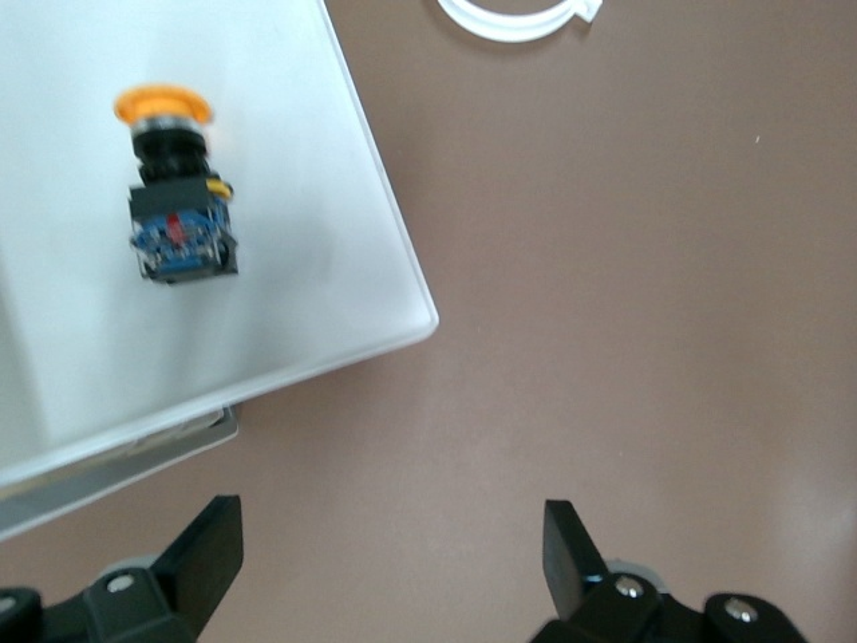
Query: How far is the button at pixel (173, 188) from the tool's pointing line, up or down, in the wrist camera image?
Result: 110 mm up
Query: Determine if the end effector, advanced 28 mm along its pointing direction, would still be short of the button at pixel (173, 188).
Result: yes
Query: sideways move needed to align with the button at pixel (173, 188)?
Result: 98 mm left
